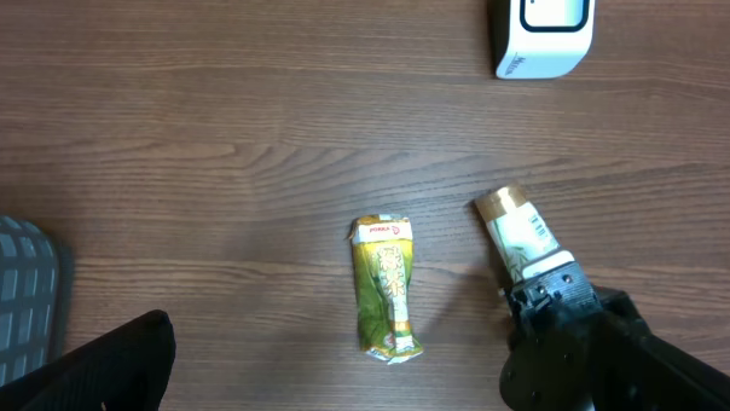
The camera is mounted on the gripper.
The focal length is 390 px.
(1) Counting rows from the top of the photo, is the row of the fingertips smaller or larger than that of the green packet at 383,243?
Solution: larger
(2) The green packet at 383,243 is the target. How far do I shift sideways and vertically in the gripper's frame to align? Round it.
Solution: 1 centimetre right, then 13 centimetres down
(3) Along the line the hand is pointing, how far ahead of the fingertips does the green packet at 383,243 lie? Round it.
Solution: 24 centimetres
